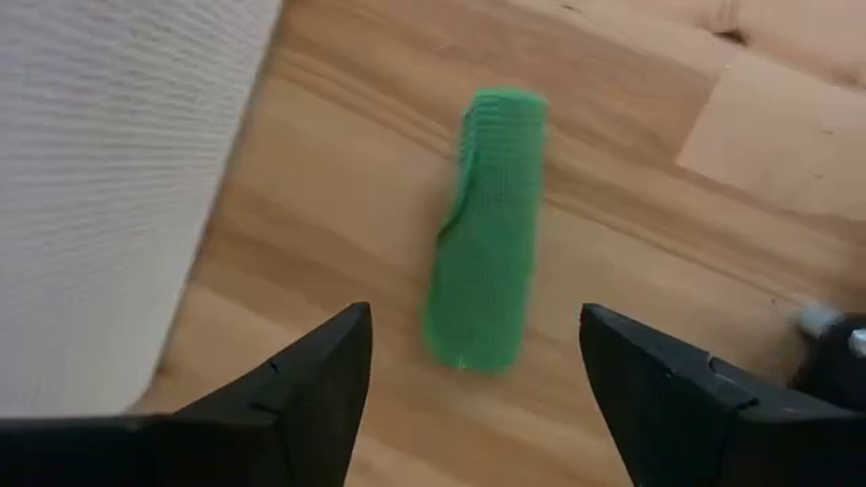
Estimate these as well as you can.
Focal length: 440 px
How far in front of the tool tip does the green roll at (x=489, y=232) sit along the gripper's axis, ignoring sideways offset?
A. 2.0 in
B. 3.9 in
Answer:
A.
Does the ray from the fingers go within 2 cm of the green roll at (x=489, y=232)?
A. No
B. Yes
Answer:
B.
